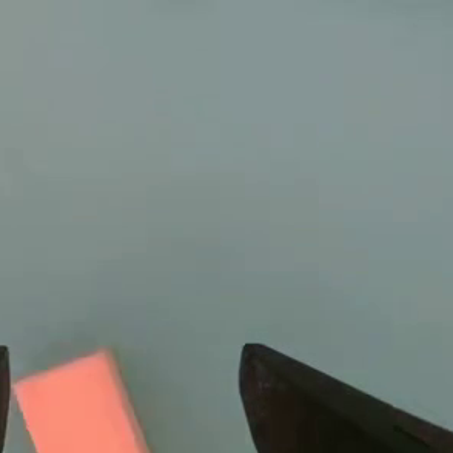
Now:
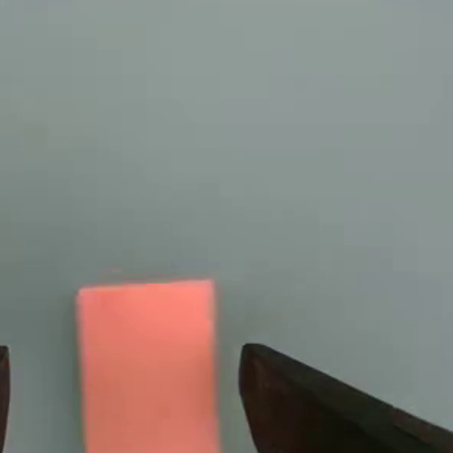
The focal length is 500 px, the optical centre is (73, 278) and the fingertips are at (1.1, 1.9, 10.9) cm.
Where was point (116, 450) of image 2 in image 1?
out of view
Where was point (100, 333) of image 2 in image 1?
[35, 410]
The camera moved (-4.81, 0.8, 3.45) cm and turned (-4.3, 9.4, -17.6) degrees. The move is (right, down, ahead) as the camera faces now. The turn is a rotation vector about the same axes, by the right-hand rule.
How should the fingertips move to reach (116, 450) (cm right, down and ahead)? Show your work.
In image 1: out of view, so can't triangulate
Depth by eye ~ 11.2 cm
Right of the camera = (x - centre x) * depth / focal length = (116 - 73) * 11.2 / 500 = 1.0 cm
Down from the camera = (y - centre y) * depth / focal length = (450 - 278) * 11.2 / 500 = 3.9 cm
From the fingertips = (right, down, depth) - fingertips = (1.0, 3.9, 11.2) - (1.1, 1.9, 10.9) = (-0.1, 2.0, 0.3) cm
Between the fingers? no
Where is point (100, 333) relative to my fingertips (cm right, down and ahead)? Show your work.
In image 1: (35, 410)
Lens distortion: small
Corrected for the turn = (35, 410) rotated by (4.3, -9.4, 17.6) degrees = (-80, 344)
Parallax in x = -80 - 100 = -180 px
Pixels from centre = -80 - 73 = -153 px
Depth = (focal length * move right - pixels from centre * move ahead) / parallax = (500 * (-4.81) - (-153) * 3.45) / (-180) = (-2405 - (-527.85)) / (-180) = -1877.15 / (-180) = 10.4 cm
Right of the camera = (x - centre x) * depth / focal length = (100 - 73) * 10.4 / 500 = 0.6 cm
Down from the camera = (y - centre y) * depth / focal length = (333 - 278) * 10.4 / 500 = 1.1 cm
From the fingertips = (right, down, depth) - fingertips = (0.6, 1.1, 10.4) - (1.1, 1.9, 10.9) = (-0.5, -0.8, -0.5) cm
Between the fingers? yes
